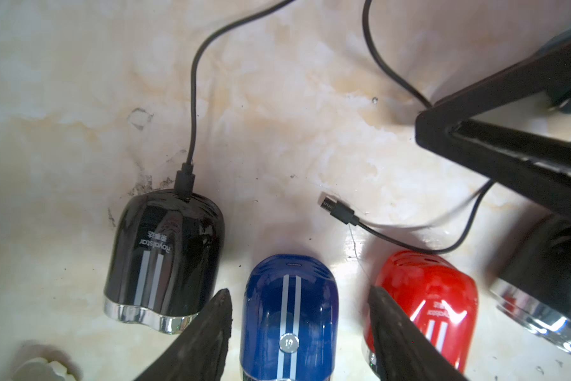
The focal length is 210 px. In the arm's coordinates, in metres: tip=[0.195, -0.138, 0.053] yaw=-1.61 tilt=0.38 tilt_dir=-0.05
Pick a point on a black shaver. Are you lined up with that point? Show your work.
Black shaver: at (165, 250)
Going straight down, the gripper lands at: (297, 284)
Offset right in the picture: about -0.066 m
Offset up in the picture: about 0.018 m
Picture right, in the arm's axes = (cos(yaw), sin(yaw)) = (cos(-1.61), sin(-1.61)) = (-0.039, -0.999)
Picture up, in the arm's axes = (-sin(yaw), cos(yaw)) = (0.999, -0.039)
Move = offset right * picture right + offset up * picture up = -0.066 * (-0.039, -0.999) + 0.018 * (0.999, -0.039) = (0.021, 0.065) m
Goal = tip + move = (0.195, -0.138) + (0.021, 0.065) = (0.216, -0.073) m
Length of the move = sqrt(0.021^2 + 0.065^2) = 0.068 m
Lined up (within 0.02 m)? 0.068 >= 0.02, so no
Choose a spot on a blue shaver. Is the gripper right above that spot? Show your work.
Blue shaver: at (289, 306)
Going straight down, the gripper lands at: (297, 284)
Offset right in the picture: about -0.005 m
Offset up in the picture: about -0.010 m
Picture right, in the arm's axes = (cos(yaw), sin(yaw)) = (cos(-1.61), sin(-1.61)) = (-0.039, -0.999)
Picture up, in the arm's axes = (-sin(yaw), cos(yaw)) = (0.999, -0.039)
Move = offset right * picture right + offset up * picture up = -0.005 * (-0.039, -0.999) + (-0.010) * (0.999, -0.039) = (-0.010, 0.005) m
Goal = tip + move = (0.195, -0.138) + (-0.010, 0.005) = (0.185, -0.133) m
Length of the move = sqrt((-0.010)^2 + 0.005^2) = 0.011 m
Lined up (within 0.02 m)? 0.011 < 0.02, so yes
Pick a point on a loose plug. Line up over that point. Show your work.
Loose plug: at (335, 210)
Going straight down, the gripper lands at: (297, 284)
Offset right in the picture: about 0.024 m
Offset up in the picture: about 0.032 m
Picture right, in the arm's axes = (cos(yaw), sin(yaw)) = (cos(-1.61), sin(-1.61)) = (-0.039, -0.999)
Picture up, in the arm's axes = (-sin(yaw), cos(yaw)) = (0.999, -0.039)
Move = offset right * picture right + offset up * picture up = 0.024 * (-0.039, -0.999) + 0.032 * (0.999, -0.039) = (0.031, -0.025) m
Goal = tip + move = (0.195, -0.138) + (0.031, -0.025) = (0.226, -0.163) m
Length of the move = sqrt(0.031^2 + (-0.025)^2) = 0.040 m
Lined up to begin with (within 0.02 m)? 0.040 >= 0.02, so no
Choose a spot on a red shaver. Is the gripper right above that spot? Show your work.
Red shaver: at (425, 297)
Going straight down, the gripper lands at: (297, 284)
Offset right in the picture: about 0.066 m
Offset up in the picture: about -0.006 m
Picture right, in the arm's axes = (cos(yaw), sin(yaw)) = (cos(-1.61), sin(-1.61)) = (-0.039, -0.999)
Picture up, in the arm's axes = (-sin(yaw), cos(yaw)) = (0.999, -0.039)
Move = offset right * picture right + offset up * picture up = 0.066 * (-0.039, -0.999) + (-0.006) * (0.999, -0.039) = (-0.009, -0.066) m
Goal = tip + move = (0.195, -0.138) + (-0.009, -0.066) = (0.186, -0.204) m
Length of the move = sqrt((-0.009)^2 + (-0.066)^2) = 0.067 m
Lined up (within 0.02 m)? 0.067 >= 0.02, so no
